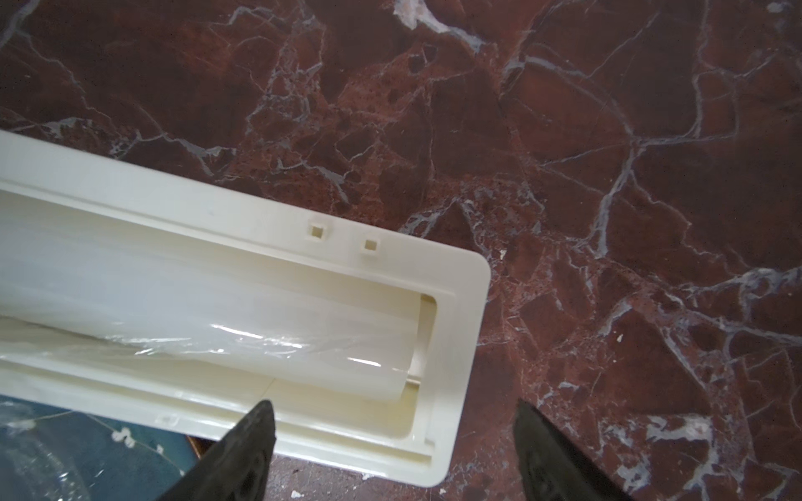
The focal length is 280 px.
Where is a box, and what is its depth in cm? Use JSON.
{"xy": [460, 303], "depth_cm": 11.5}
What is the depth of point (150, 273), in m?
0.117
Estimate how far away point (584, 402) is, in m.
0.200
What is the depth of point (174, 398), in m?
0.111
